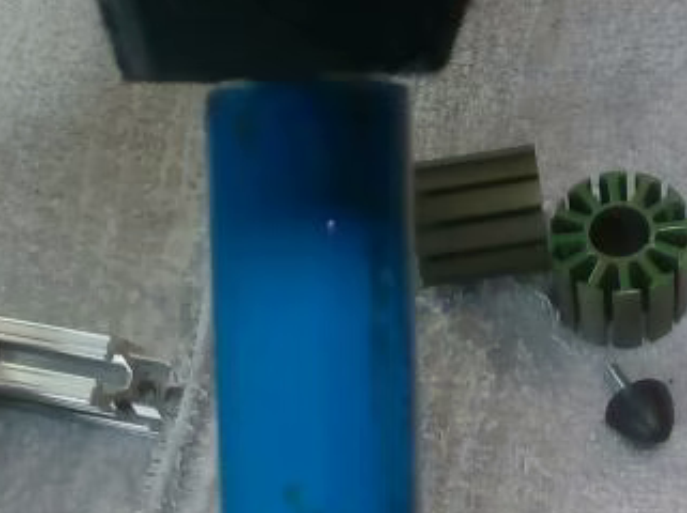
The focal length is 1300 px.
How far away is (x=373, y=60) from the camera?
87mm

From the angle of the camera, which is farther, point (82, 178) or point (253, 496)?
point (82, 178)

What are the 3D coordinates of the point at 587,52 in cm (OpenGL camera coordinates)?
(8.4, 7.0, -45.7)

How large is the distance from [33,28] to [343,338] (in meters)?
0.450

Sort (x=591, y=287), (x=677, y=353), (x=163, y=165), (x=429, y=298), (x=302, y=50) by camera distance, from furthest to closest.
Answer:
(x=163, y=165) > (x=429, y=298) > (x=677, y=353) > (x=591, y=287) > (x=302, y=50)

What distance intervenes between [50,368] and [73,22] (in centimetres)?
15.8

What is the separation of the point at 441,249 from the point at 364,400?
31.0 centimetres

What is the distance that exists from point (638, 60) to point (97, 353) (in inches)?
8.15

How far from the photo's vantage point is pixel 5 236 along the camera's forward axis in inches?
18.63

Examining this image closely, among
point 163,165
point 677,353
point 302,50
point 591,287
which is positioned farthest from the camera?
point 163,165

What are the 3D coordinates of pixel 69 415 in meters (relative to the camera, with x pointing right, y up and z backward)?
(-0.092, -0.054, -0.434)

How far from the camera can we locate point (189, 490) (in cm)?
41.2

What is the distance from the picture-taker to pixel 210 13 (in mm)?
86

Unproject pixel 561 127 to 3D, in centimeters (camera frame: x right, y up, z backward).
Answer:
(7.3, 4.4, -44.6)

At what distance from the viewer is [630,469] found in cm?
38.9

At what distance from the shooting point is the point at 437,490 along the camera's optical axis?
39.7 cm

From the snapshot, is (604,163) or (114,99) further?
(114,99)

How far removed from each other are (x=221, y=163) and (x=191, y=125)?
0.388 m

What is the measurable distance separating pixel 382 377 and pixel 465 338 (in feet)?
1.070

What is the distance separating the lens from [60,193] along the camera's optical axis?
47.7 cm

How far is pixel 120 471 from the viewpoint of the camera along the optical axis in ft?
1.384

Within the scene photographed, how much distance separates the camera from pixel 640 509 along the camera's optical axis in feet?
1.257

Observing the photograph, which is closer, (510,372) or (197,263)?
(510,372)
